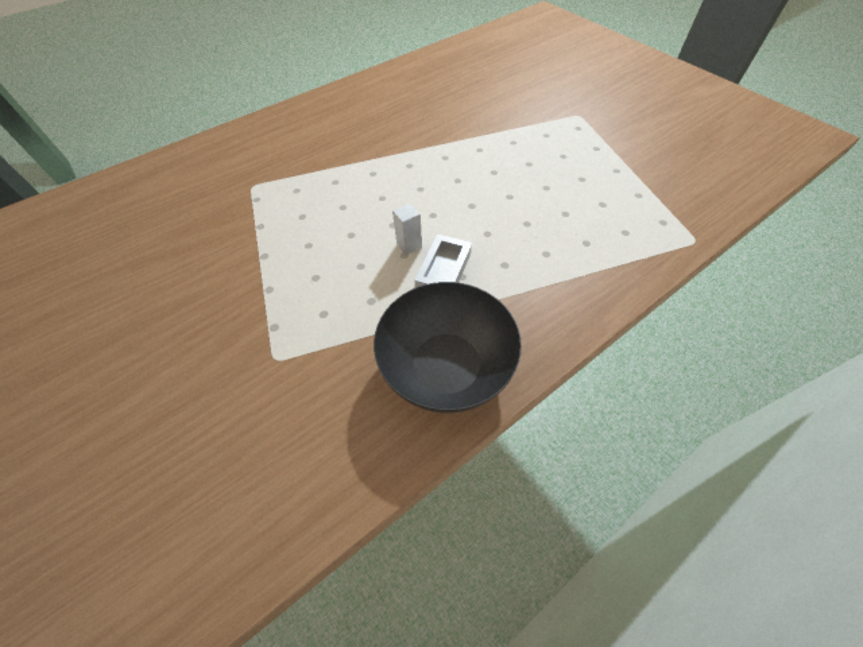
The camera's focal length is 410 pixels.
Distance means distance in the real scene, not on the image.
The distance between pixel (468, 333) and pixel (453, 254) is 11.5 centimeters.
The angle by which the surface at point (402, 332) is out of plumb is 44°.
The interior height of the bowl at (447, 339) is 4.9 centimeters.
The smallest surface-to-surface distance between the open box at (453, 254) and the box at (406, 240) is 1.7 centimeters.
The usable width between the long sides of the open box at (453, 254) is 2.9 centimeters.
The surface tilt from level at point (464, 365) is 0°.
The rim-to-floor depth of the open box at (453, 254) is 1.3 centimeters.
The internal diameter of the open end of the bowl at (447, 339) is 13.9 centimeters.
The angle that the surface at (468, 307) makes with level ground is 54°.
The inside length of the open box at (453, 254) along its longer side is 6.1 centimeters.
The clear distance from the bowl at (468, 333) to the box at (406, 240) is 9.0 centimeters.
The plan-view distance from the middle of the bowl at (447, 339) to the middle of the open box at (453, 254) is 12.6 centimeters.
